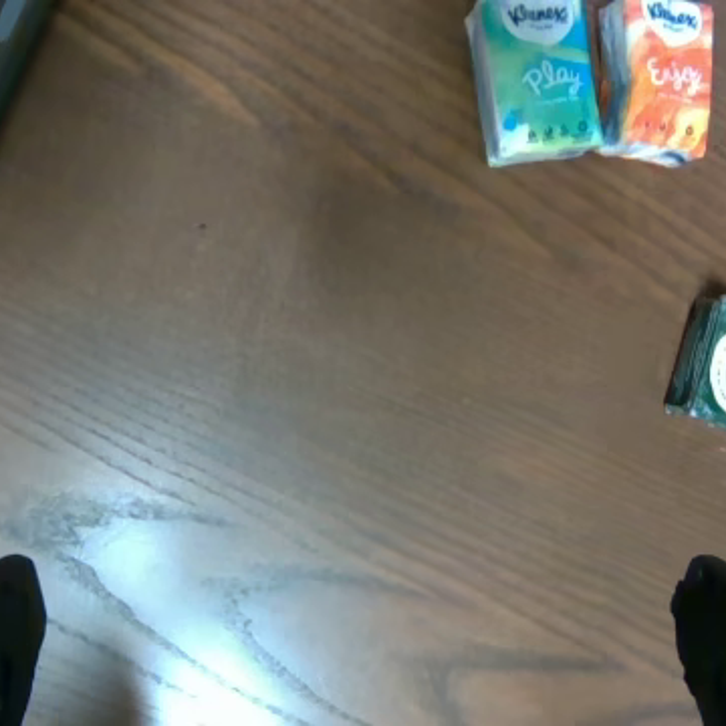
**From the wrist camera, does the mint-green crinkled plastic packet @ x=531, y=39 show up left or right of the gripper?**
right

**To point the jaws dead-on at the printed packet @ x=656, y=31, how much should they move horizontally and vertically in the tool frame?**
right by 14.1 cm / up by 7.9 cm

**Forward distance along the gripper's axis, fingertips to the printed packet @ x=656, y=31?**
26.9 cm

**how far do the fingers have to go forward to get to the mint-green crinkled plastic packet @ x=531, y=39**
26.4 cm

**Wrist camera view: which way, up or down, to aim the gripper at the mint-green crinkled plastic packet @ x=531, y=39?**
up

